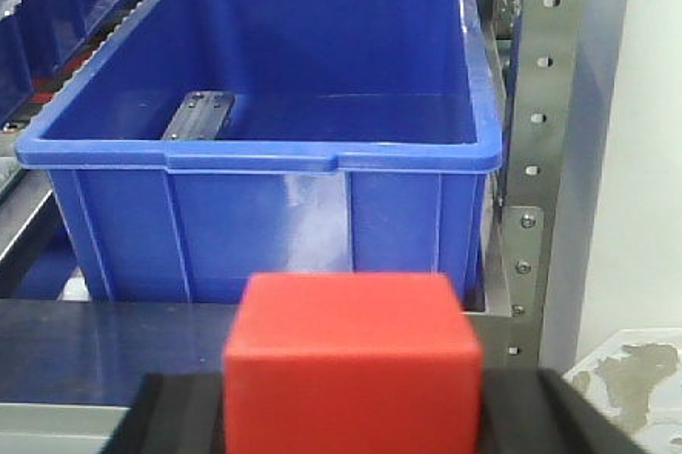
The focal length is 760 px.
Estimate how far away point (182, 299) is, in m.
0.608
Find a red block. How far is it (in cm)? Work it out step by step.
Position in the image: (353, 370)
Edges: (225, 423), (478, 423)
Apparent size = 478 − 225 = 253 px
True size ≈ 3.2 cm
Distance = focal length × true size / apparent size = 760 × 3.2 / 253 = 9.6 cm
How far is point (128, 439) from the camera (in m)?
0.095
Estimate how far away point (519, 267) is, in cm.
70.7
